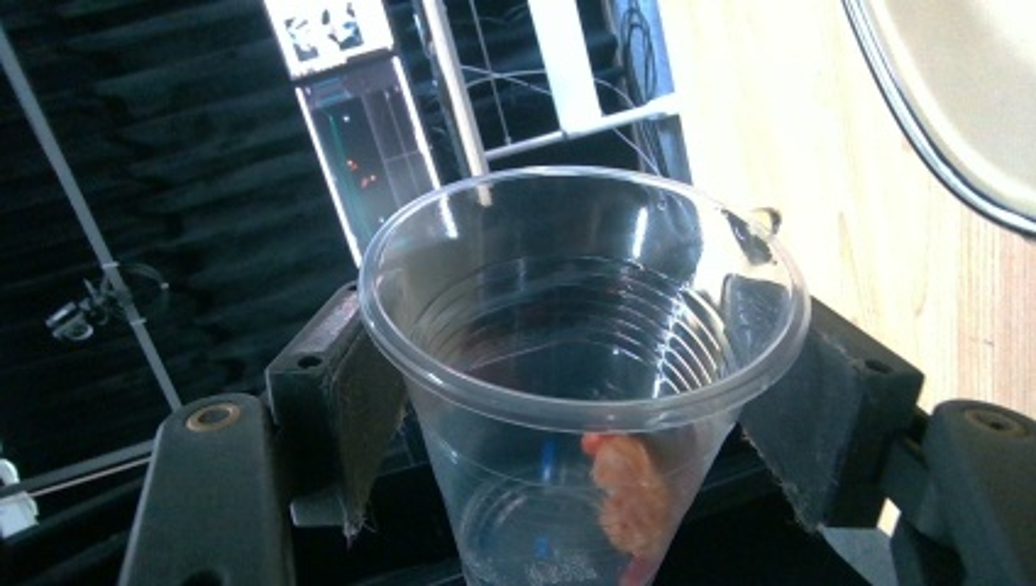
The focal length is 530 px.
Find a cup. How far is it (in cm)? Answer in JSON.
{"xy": [585, 306], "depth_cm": 12.9}
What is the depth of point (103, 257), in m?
1.961
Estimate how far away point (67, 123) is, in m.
1.855
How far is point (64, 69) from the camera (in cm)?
181.0
